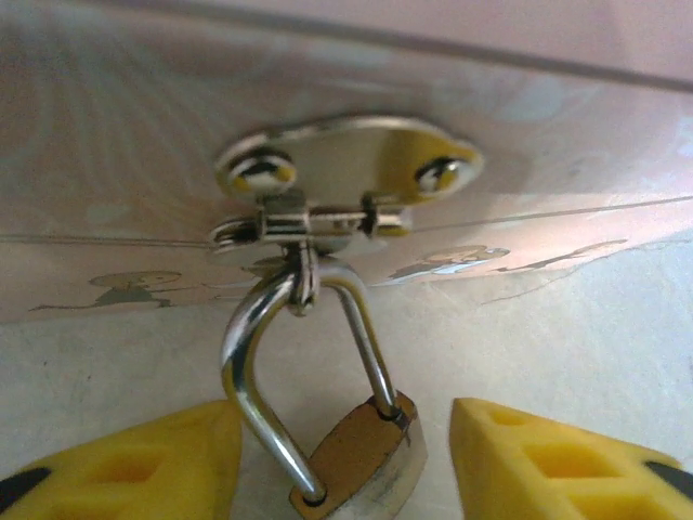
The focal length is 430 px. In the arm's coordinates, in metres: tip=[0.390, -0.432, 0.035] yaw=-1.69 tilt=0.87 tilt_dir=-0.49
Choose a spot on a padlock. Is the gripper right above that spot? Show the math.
Padlock: pixel (358, 455)
Going straight down, the gripper lands at: (343, 422)
Gap right in the picture ≈ -0.002 m
Gap up in the picture ≈ -0.005 m
Picture right, in the arm's axes = (cos(yaw), sin(yaw)) = (cos(-1.69), sin(-1.69)) = (-0.119, -0.993)
Picture up, in the arm's axes = (-sin(yaw), cos(yaw)) = (0.993, -0.119)
Move = gap right · picture right + gap up · picture up = -0.002 · (-0.119, -0.993) + (-0.005) · (0.993, -0.119) = (-0.005, 0.003) m
Goal = tip + move = (0.390, -0.432) + (-0.005, 0.003) = (0.385, -0.429) m
Distance to move = √((-0.005)² + 0.003²) = 0.006 m
Lined up (within 0.02 m)? 0.006 < 0.02, so yes
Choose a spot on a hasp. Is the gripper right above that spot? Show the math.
Hasp: pixel (347, 180)
Going straight down, the gripper lands at: (343, 422)
Gap right in the picture ≈ -0.025 m
Gap up in the picture ≈ 0.023 m
Picture right, in the arm's axes = (cos(yaw), sin(yaw)) = (cos(-1.69), sin(-1.69)) = (-0.119, -0.993)
Picture up, in the arm's axes = (-sin(yaw), cos(yaw)) = (0.993, -0.119)
Move = gap right · picture right + gap up · picture up = -0.025 · (-0.119, -0.993) + 0.023 · (0.993, -0.119) = (0.026, 0.022) m
Goal = tip + move = (0.390, -0.432) + (0.026, 0.022) = (0.416, -0.410) m
Distance to move = √(0.026² + 0.022²) = 0.034 m
Lined up (within 0.02 m)? 0.034 ≥ 0.02, so no
